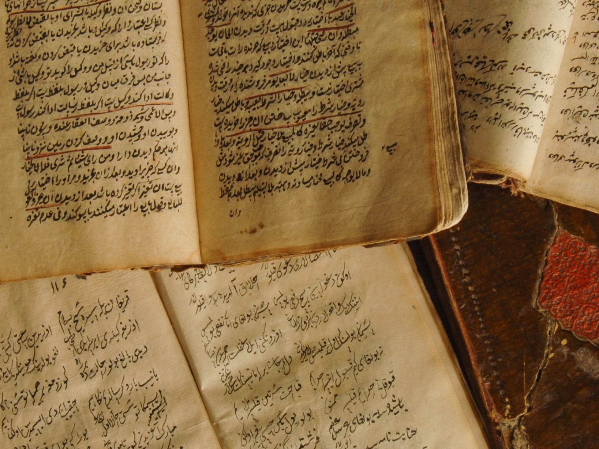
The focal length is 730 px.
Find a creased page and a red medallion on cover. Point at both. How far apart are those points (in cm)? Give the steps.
Creased page: at (329, 379), depth ≈ 35.7 cm
Red medallion on cover: at (580, 288), depth ≈ 36.3 cm
Difference in the image plane ≈ 13.2 cm
Depth difference = 36.3 − 35.7 = 0.6 cm
Distance = √(difference in the image plane² + depth difference²) = √(13.2² + 0.6²) = 13.2 cm
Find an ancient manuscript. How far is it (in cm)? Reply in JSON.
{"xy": [233, 394], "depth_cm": 35.4}
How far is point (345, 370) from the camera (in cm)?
35.7
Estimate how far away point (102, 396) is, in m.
0.352
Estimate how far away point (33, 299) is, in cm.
35.2
